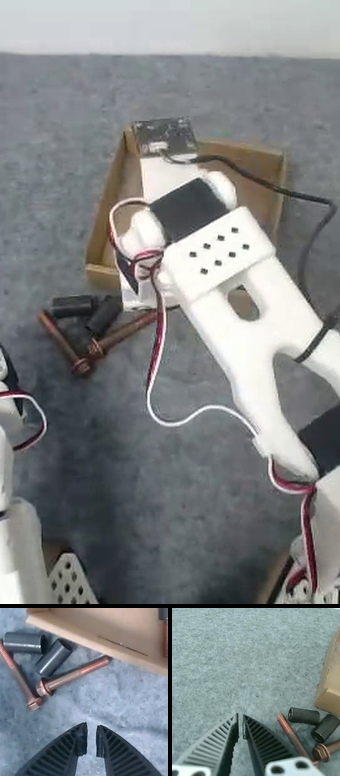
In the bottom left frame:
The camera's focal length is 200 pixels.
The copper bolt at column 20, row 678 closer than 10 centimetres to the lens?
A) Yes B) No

B) No

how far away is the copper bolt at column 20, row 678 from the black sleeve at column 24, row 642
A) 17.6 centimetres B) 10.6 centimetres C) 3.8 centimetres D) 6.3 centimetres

C) 3.8 centimetres

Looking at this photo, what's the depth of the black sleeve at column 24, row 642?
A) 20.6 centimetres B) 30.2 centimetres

A) 20.6 centimetres

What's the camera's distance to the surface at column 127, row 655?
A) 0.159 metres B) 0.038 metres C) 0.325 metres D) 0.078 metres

A) 0.159 metres

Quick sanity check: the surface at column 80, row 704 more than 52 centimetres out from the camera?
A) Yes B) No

B) No

